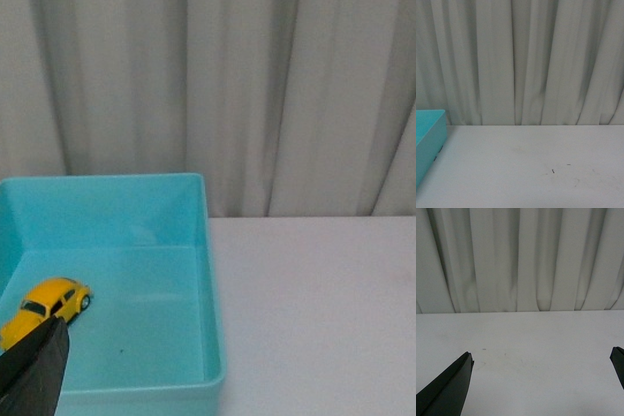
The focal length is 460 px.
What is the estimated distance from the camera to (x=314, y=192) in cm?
64.2

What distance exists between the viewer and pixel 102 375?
0.404 metres

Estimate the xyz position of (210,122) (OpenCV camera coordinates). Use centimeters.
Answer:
(0.3, -10.7, 58.3)

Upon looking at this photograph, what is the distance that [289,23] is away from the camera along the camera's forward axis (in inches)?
21.25

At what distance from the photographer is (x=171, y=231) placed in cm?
59.0

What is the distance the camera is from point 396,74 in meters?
0.579

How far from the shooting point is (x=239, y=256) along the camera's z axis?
23.39 inches

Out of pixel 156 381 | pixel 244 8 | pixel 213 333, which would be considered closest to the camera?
pixel 213 333

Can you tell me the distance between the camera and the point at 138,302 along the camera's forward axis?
19.34 inches

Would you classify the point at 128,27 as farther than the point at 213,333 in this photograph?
Yes

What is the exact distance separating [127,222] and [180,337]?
190 mm

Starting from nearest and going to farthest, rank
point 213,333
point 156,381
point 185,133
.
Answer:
point 213,333 → point 156,381 → point 185,133

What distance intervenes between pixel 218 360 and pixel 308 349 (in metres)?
0.172

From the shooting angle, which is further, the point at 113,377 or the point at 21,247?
the point at 21,247

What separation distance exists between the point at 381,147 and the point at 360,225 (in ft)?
0.384

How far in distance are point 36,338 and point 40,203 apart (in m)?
0.501

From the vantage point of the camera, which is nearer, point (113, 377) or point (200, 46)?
point (113, 377)

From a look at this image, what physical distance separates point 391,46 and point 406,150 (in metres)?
0.141

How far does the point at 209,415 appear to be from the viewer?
29.1cm

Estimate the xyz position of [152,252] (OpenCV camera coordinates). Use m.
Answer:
(-0.070, 0.057, 0.584)

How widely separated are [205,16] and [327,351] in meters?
0.379

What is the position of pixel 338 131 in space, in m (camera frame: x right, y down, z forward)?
(0.169, -0.099, 0.602)

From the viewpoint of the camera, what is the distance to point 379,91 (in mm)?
580
